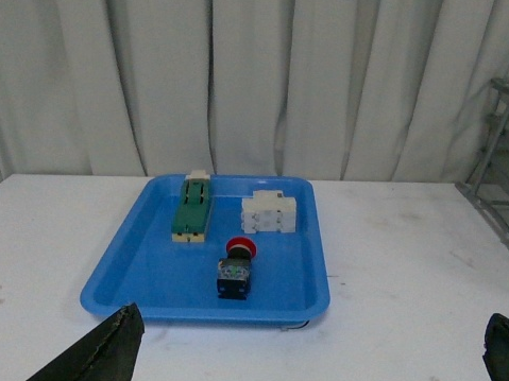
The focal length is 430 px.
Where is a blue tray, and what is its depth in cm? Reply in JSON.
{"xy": [152, 272], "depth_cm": 52.2}
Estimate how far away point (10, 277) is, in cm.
51.0
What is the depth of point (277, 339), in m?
0.434
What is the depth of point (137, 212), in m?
0.586
